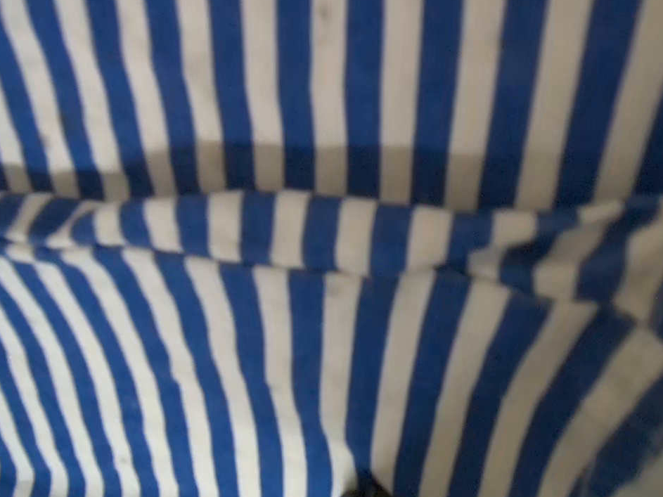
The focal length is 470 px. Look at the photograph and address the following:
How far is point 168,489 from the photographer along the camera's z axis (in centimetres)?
11.6

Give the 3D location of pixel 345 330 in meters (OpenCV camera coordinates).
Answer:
(0.003, 0.014, 0.087)

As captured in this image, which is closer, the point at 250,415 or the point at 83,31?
the point at 83,31

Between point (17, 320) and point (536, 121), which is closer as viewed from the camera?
point (536, 121)

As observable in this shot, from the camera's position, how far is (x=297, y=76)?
0.073 metres

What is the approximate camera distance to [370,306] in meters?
0.084

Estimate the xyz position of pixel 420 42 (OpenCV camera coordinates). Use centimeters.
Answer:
(1.3, -2.8, 6.8)

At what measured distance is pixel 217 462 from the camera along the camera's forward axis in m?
0.108

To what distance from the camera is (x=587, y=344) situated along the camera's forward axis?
0.077 meters

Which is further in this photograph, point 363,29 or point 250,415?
point 250,415

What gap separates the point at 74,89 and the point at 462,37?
6.3 centimetres

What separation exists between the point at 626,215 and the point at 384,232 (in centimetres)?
3.6

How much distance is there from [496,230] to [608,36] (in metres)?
0.029

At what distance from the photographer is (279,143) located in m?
0.078

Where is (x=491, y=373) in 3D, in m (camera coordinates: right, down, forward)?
(0.029, 0.021, 0.083)

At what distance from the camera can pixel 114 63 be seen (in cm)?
7.7

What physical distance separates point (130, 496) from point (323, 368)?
0.068 metres

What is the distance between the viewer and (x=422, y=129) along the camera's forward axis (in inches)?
2.90

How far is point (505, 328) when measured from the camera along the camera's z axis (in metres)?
0.080

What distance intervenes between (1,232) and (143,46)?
0.045 m

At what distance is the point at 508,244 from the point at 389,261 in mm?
19
